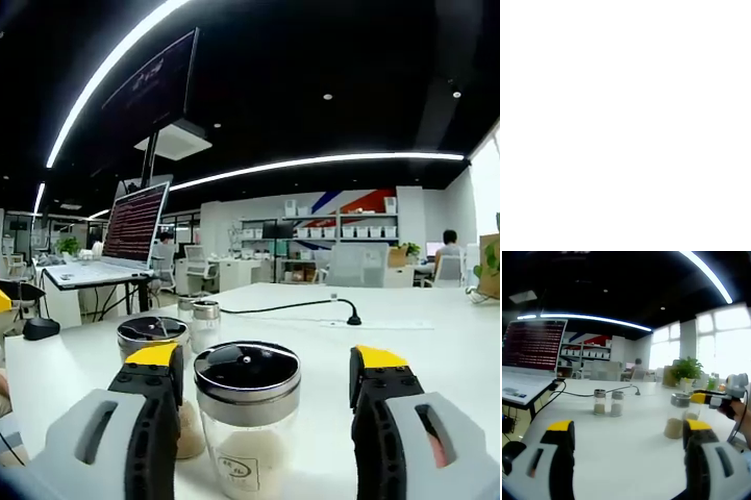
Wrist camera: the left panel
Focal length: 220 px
farther from lens, pixel [167, 137] or the seasoning bottle at [247, 417]: pixel [167, 137]
depth reading for pixel [432, 136]: 2.21m
pixel [207, 261] vs pixel [183, 138] nearer: pixel [183, 138]
pixel [340, 219] depth estimate: 4.89m
z offset pixel [313, 168] from pixel [331, 371]: 4.15m
